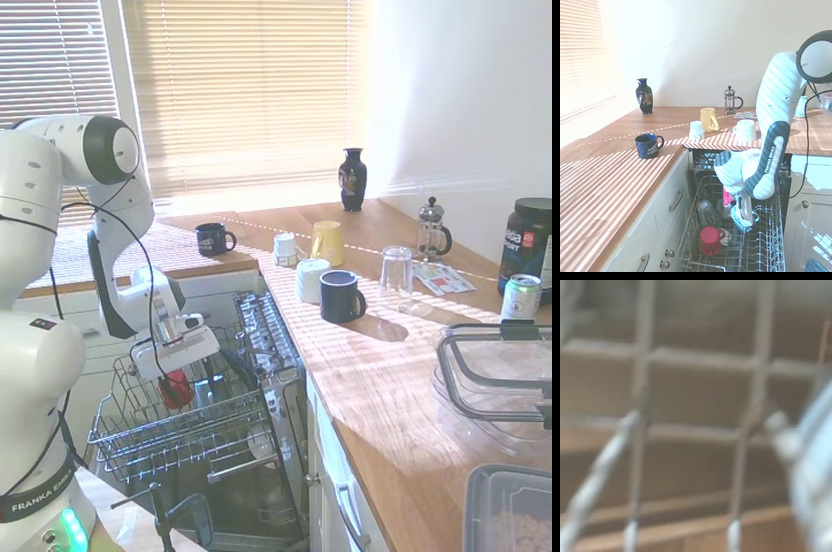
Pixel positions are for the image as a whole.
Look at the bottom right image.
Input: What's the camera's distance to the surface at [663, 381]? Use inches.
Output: Looks like 19 inches.
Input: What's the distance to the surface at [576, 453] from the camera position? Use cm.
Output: 48 centimetres, roughly.
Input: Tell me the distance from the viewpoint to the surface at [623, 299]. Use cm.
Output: I'd estimate 23 centimetres.
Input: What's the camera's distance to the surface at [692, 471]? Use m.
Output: It's about 0.52 metres away.
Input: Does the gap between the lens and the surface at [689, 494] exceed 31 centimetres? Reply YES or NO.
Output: YES
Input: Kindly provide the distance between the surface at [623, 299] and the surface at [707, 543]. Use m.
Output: About 0.69 metres apart.
